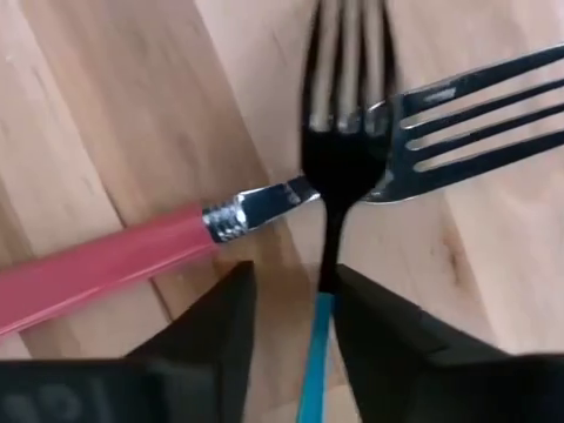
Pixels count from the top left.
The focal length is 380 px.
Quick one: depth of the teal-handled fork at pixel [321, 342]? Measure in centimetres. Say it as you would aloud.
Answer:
ten centimetres
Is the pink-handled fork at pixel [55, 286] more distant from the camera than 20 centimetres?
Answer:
no
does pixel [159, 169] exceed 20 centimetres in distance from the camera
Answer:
no
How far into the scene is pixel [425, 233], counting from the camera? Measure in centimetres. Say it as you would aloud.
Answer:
ten centimetres
